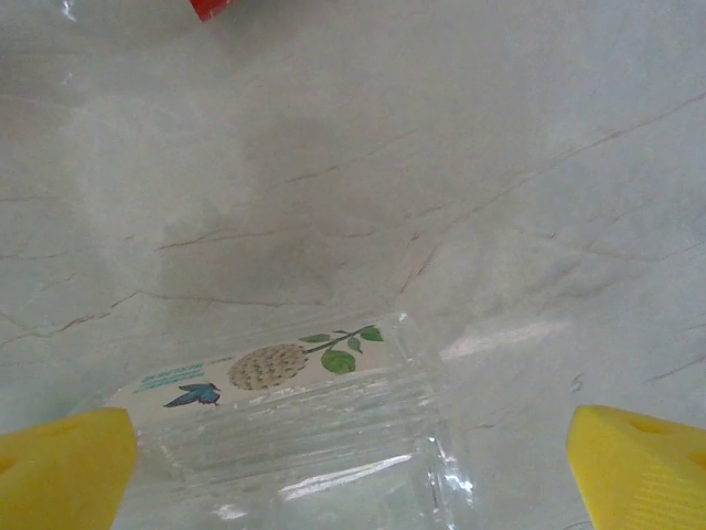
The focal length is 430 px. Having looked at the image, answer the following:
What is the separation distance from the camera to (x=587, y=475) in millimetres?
87

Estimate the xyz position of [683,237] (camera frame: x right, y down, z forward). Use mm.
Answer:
(124, -10, 158)

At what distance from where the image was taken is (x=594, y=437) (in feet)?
0.275

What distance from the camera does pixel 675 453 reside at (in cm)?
6.8

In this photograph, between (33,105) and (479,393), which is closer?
(33,105)

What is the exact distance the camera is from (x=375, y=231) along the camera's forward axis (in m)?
0.143

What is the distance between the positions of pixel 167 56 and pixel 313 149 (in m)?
0.049

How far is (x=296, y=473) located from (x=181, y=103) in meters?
0.131

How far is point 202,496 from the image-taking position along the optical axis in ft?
0.508

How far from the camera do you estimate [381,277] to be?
14.7cm

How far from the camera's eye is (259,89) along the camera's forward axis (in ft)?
0.421

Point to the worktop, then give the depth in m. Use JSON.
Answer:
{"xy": [463, 166], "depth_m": 0.142}

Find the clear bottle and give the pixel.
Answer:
[298,442]

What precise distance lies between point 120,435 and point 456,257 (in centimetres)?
11.0

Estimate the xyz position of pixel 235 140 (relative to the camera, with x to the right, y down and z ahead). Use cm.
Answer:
(-3.4, -3.8, 13.1)

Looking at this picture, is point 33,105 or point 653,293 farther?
point 653,293

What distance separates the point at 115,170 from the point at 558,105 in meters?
0.141

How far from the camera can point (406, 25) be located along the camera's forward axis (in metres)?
0.129
